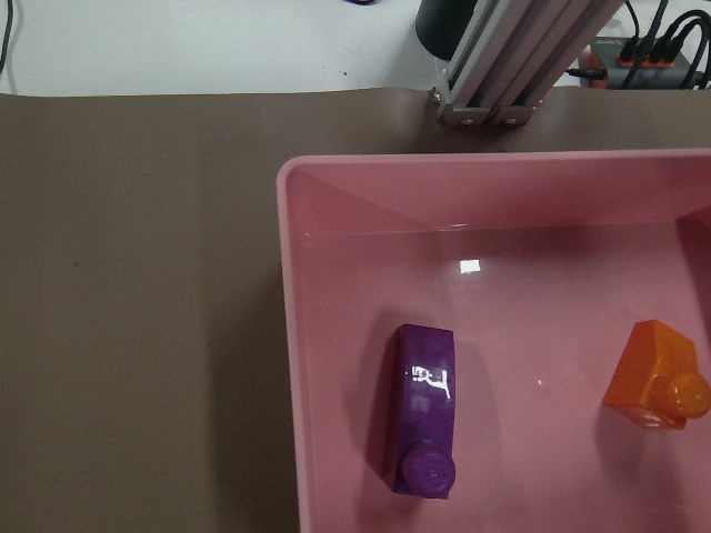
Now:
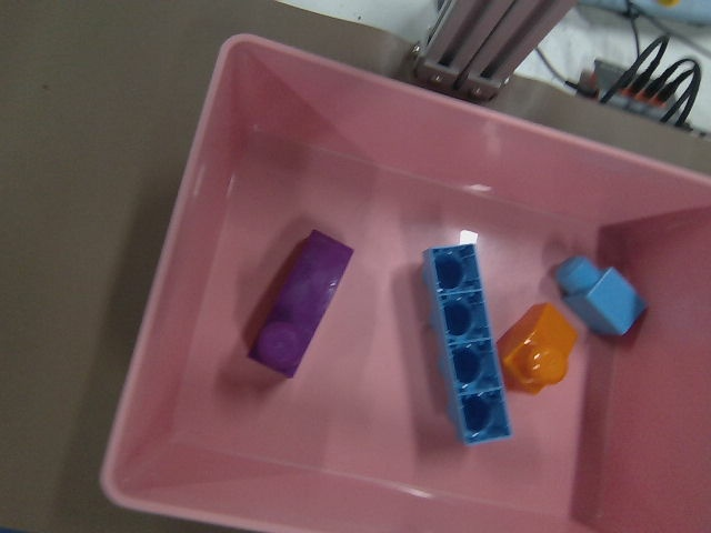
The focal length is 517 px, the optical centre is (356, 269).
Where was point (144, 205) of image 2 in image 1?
[219, 356]
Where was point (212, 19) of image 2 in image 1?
[221, 136]
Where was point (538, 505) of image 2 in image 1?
out of view
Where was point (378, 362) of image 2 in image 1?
[513, 439]
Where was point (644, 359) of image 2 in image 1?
out of view
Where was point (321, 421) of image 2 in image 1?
[479, 524]
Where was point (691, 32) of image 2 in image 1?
out of view
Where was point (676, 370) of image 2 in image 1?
out of view
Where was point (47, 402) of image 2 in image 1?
out of view
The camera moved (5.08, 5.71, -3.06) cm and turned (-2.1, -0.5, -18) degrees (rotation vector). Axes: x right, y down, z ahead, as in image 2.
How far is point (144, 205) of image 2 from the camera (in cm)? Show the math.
In image 1: (219, 356)
Lens distortion: small
Corrected for the turn = (219, 356) rotated by (2.1, 0.5, 18) degrees = (207, 291)
Shift in y = 291 - 205 = 86 px
Pixels from centre = 291 - 269 = 22 px
Depth = (focal length * move down - pixels from centre * move ahead) / shift = (517 * 5.71 - 22 * (-3.06)) / 86 = (2952.07 - (-67.32)) / 86 = 3019.39 / 86 = 35.1 cm
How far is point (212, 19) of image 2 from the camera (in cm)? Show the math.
In image 1: (221, 136)
Lens distortion: small
Corrected for the turn = (221, 136) rotated by (2.1, 0.5, 18) degrees = (275, 81)
Shift in x = 275 - 212 = 63 px
Pixels from centre = 275 - 356 = -81 px
Depth = (focal length * move right - pixels from centre * move ahead) / shift = (517 * 5.08 - (-81) * (-3.06)) / 63 = (2626.36 - 247.86) / 63 = 2378.5 / 63 = 37.8 cm
